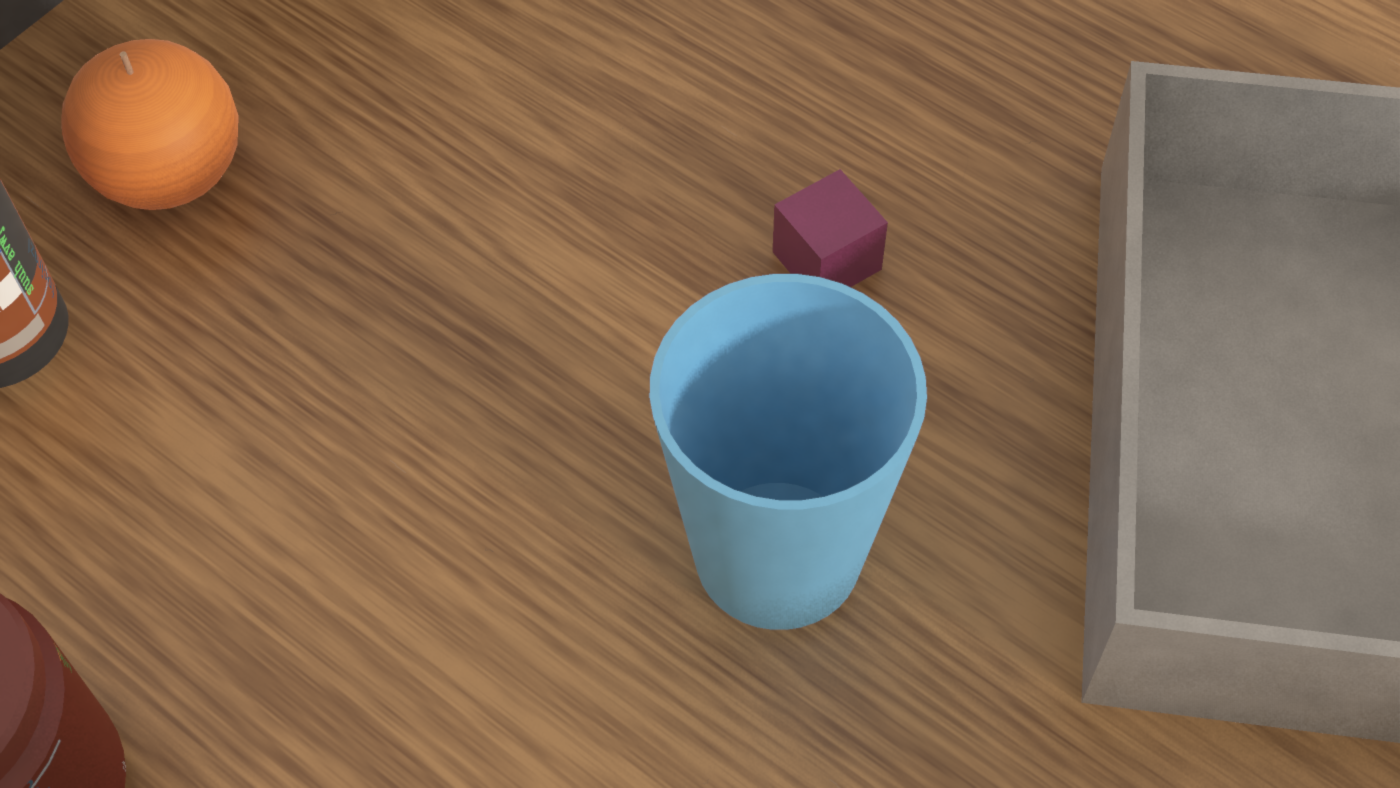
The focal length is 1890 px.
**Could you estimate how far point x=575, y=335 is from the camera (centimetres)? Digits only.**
71.9

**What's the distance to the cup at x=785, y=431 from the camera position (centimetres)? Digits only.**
65.6

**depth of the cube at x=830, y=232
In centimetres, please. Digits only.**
70.6

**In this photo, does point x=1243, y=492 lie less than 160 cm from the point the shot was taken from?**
yes

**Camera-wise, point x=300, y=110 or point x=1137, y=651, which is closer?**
point x=1137, y=651

